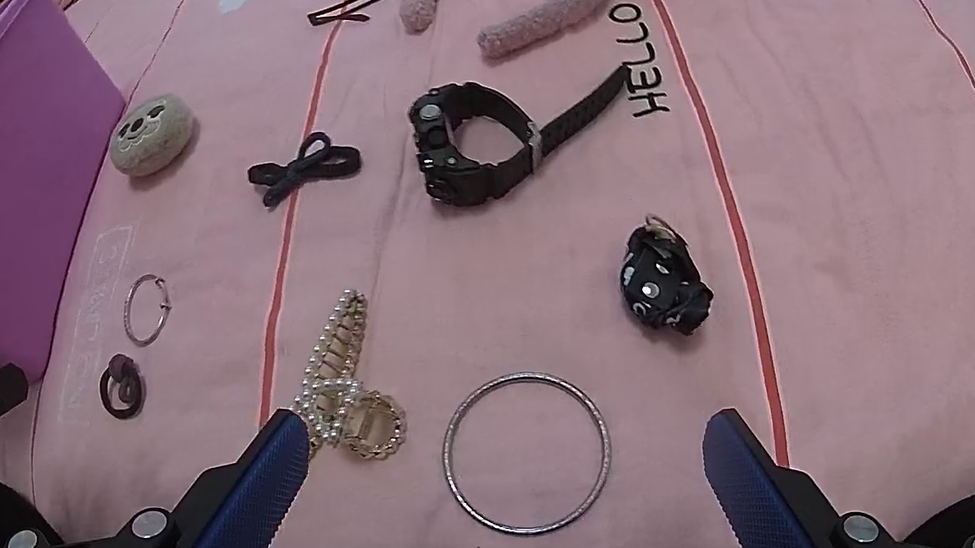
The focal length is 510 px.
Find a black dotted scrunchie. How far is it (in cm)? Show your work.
Location: (661, 287)
Opposite edges: (633, 231), (688, 335)
Size in the image = √((688 − 633)² + (335 − 231)²) = 118 px
True size ≈ 5.1 cm
Depth = focal length × true size ÷ size in the image = 510 × 5.1 ÷ 118 = 22.0 cm
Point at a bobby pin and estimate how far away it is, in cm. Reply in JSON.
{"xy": [345, 7], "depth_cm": 36.6}
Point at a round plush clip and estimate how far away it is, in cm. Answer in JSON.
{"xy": [153, 134], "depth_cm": 30.0}
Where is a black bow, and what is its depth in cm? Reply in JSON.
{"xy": [304, 170], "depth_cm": 28.7}
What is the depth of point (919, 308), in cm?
20.1
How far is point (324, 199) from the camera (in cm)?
28.6
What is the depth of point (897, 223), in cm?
22.0
